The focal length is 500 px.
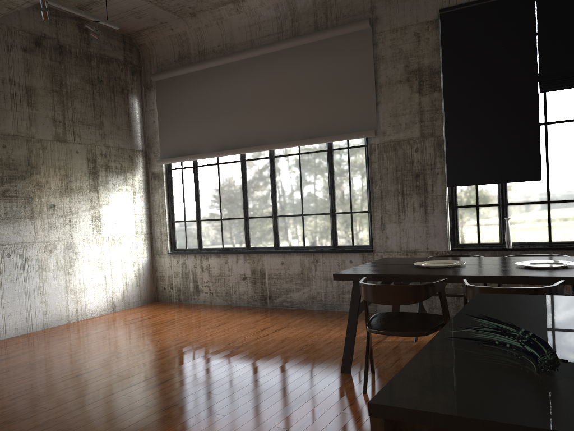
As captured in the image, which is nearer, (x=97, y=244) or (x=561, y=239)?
(x=561, y=239)

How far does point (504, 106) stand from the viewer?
6731 mm

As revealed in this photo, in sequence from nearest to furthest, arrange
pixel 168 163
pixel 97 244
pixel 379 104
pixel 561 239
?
pixel 561 239 → pixel 379 104 → pixel 97 244 → pixel 168 163

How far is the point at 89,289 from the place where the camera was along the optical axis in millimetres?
8722

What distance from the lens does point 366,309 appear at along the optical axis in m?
4.67

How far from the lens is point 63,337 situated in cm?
728

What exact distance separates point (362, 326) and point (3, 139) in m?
6.00

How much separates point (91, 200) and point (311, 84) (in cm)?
435

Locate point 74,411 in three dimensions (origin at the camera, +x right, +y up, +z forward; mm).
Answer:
(-1856, -1573, 4345)

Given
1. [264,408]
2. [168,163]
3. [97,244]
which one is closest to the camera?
[264,408]

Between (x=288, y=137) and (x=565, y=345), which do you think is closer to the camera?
(x=565, y=345)

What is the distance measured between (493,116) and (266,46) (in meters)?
3.82

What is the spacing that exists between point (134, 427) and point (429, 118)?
5.63 m

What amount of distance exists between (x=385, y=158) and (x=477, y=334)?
653cm

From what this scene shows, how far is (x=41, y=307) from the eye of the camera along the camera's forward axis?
7920mm

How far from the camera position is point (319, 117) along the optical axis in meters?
8.05

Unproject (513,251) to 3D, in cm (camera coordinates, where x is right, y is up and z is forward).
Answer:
(308, -27, 676)

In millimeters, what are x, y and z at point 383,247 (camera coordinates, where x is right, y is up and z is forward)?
(1492, -250, 7664)

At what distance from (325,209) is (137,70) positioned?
4836mm

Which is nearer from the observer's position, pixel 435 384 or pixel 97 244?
pixel 435 384

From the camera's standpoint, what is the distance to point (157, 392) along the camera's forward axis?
472cm

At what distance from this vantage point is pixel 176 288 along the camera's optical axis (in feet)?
32.2

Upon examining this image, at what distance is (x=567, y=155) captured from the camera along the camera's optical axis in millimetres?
6470
